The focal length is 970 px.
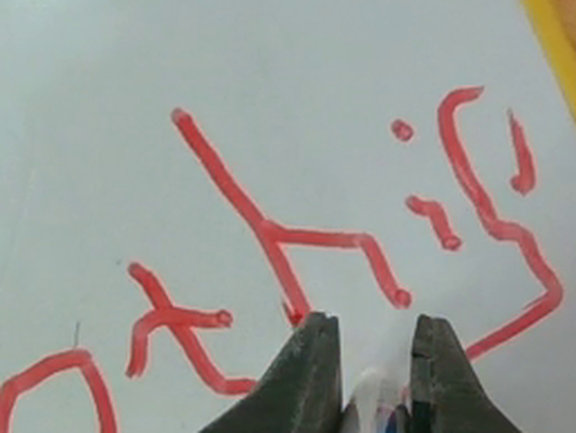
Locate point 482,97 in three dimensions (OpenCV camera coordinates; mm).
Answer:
(37, -23, 180)

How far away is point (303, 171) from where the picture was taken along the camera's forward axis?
0.182 m

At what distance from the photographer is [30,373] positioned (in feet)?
0.622

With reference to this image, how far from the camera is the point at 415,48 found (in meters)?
0.177

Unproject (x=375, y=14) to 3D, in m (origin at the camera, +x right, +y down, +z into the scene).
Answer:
(0.016, -0.037, 0.176)

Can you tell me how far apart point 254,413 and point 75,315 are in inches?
3.51

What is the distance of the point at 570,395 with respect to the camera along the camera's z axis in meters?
0.196

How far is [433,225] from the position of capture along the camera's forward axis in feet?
0.610

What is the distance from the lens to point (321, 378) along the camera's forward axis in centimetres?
11.7

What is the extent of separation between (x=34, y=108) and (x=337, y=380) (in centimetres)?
8.2

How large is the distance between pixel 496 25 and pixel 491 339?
0.063 metres

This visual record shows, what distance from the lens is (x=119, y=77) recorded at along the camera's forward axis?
0.579 ft

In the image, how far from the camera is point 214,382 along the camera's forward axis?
0.192 m

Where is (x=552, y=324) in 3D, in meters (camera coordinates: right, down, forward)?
(0.054, 0.022, 0.192)

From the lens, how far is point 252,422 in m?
0.102

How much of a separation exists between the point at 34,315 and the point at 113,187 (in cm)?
2.8
